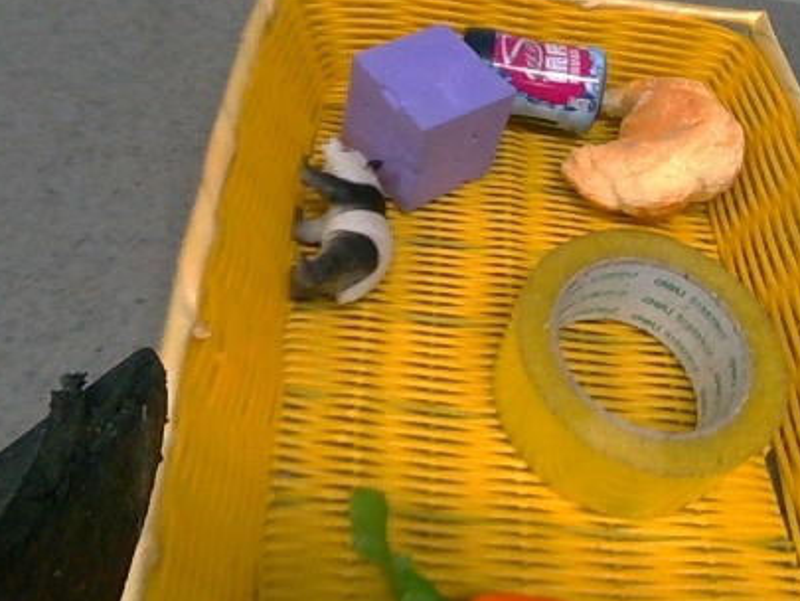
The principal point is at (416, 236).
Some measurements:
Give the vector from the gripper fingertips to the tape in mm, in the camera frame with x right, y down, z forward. (89, 0, 242)
